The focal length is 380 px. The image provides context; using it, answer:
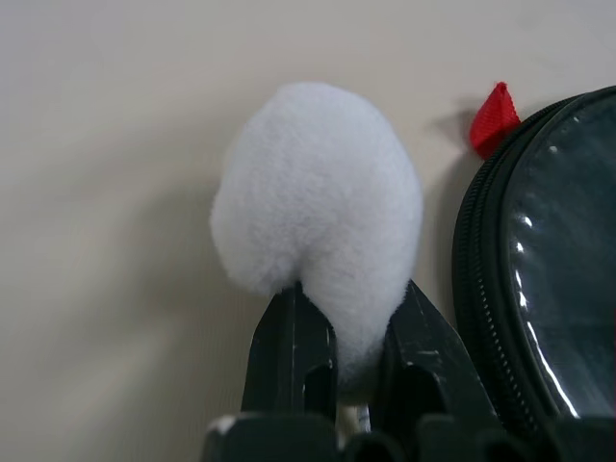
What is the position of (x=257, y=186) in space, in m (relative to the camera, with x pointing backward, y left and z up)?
(-0.066, 0.008, 0.008)

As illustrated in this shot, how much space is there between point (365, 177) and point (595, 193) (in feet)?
0.366

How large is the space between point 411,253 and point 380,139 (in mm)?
22

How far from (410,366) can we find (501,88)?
13.6cm

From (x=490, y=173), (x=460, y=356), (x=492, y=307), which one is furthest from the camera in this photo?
(x=490, y=173)

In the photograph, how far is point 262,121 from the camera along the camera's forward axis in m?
0.070

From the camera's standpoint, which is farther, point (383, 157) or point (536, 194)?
point (536, 194)

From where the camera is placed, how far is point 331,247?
6.5 centimetres

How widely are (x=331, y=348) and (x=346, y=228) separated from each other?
0.020m

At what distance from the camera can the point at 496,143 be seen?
0.470ft

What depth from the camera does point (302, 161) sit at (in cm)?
6.4

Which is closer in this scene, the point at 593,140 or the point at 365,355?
the point at 365,355

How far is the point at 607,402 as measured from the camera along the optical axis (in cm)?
10.1

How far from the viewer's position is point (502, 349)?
0.097 metres

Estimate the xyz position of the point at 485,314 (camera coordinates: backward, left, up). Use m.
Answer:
(-0.101, -0.048, -0.022)

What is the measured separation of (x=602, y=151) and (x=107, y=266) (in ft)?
0.572

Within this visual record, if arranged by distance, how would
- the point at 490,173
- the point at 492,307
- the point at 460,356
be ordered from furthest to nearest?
the point at 490,173
the point at 492,307
the point at 460,356

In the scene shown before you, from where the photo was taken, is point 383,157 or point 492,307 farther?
point 492,307

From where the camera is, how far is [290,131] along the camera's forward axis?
0.218ft

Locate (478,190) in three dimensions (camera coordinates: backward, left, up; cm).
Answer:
(-12.5, -5.7, 1.4)

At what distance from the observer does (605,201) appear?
13.0 cm

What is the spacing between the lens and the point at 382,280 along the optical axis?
0.065 metres
